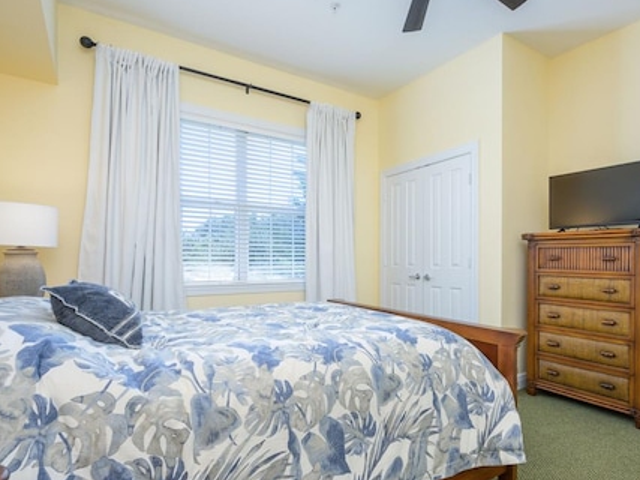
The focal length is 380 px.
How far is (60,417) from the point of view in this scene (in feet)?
3.13

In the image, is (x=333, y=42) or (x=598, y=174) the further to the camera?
(x=333, y=42)

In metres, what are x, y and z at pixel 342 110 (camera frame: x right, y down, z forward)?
(0.27, -1.33, 4.01)

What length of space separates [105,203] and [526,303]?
131 inches

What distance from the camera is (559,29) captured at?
285 centimetres

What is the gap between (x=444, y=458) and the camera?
134cm

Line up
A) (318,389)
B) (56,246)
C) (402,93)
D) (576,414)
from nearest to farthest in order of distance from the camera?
(318,389) < (576,414) < (56,246) < (402,93)

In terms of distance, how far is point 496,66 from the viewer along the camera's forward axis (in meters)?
2.99

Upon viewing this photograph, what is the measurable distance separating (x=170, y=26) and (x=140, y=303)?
84.1 inches

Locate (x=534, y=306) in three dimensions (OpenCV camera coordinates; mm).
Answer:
(1708, 528, 2796)

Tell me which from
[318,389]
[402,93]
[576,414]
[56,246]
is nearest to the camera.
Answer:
[318,389]

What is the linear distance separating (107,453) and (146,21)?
321 centimetres

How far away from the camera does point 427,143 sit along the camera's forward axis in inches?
144

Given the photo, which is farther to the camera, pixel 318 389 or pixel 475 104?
pixel 475 104

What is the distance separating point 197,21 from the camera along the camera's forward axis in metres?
3.15

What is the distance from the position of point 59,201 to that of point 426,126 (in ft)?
10.1

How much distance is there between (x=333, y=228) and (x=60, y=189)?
2.14 m

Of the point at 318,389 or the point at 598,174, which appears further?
the point at 598,174

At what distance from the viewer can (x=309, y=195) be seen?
12.4ft

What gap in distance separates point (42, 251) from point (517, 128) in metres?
3.67

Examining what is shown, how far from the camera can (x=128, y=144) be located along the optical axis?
3.11 m

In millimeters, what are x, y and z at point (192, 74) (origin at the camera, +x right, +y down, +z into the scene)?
(-1014, -1361, 3428)

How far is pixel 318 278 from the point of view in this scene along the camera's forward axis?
3.78m
